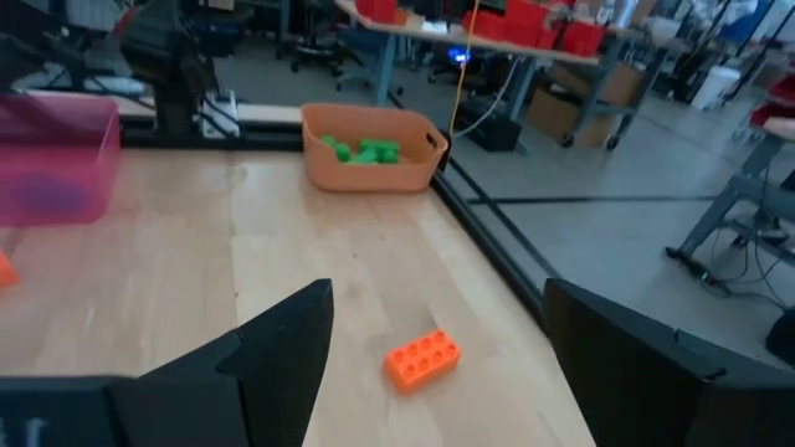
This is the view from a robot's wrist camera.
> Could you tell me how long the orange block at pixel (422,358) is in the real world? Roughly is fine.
7 cm
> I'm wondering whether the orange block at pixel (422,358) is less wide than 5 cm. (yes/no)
yes
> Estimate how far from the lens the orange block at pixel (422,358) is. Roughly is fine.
34 cm
